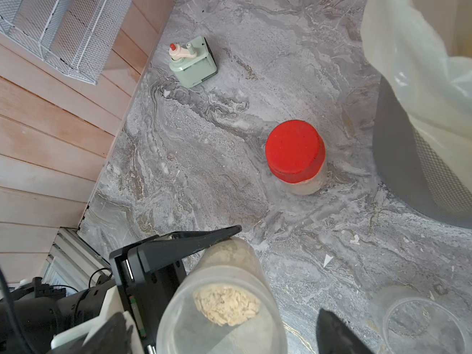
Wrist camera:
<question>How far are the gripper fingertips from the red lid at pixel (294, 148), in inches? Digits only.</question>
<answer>9.0</answer>
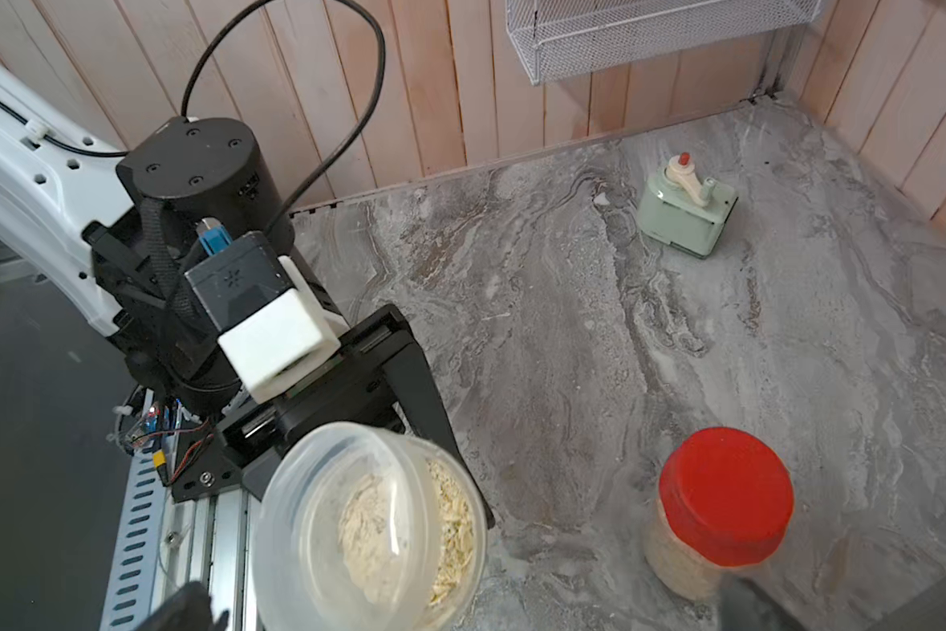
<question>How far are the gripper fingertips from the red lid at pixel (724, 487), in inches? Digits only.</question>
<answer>10.4</answer>
